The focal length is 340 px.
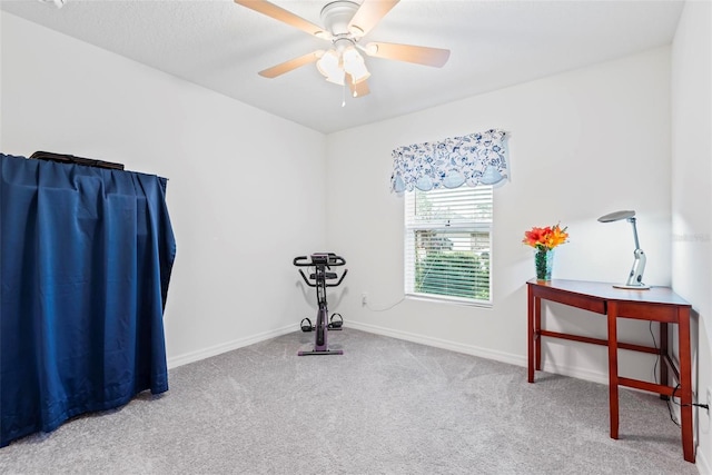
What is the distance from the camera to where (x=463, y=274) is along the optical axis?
10.8 feet

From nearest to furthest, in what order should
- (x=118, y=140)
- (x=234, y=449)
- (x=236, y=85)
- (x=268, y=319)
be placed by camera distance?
1. (x=234, y=449)
2. (x=118, y=140)
3. (x=236, y=85)
4. (x=268, y=319)

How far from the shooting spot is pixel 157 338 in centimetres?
225

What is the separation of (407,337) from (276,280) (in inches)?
60.3

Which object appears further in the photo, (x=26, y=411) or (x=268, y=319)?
(x=268, y=319)

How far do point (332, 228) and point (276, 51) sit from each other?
7.25 ft

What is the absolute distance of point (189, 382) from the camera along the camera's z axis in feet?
8.24

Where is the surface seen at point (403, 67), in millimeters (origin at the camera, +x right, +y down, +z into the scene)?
(368, -1324, 2623)

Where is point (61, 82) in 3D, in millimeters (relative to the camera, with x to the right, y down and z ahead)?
(-1963, -1032, 2250)

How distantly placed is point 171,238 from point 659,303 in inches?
117

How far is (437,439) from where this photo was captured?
1809mm

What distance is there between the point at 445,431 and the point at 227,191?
2.66 m

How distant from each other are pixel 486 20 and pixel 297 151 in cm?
241

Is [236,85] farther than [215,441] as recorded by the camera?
Yes

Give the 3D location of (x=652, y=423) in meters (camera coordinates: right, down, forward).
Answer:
(1.70, 1.07, 1.94)

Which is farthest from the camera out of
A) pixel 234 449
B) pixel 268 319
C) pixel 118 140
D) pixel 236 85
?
pixel 268 319

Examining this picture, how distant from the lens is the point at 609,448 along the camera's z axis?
1719 mm

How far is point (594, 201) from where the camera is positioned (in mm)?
2553

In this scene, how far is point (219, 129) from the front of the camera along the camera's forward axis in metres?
3.16

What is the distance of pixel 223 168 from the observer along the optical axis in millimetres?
3188

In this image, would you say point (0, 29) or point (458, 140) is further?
point (458, 140)

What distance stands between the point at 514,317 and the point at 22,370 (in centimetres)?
334

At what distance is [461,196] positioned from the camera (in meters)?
3.27
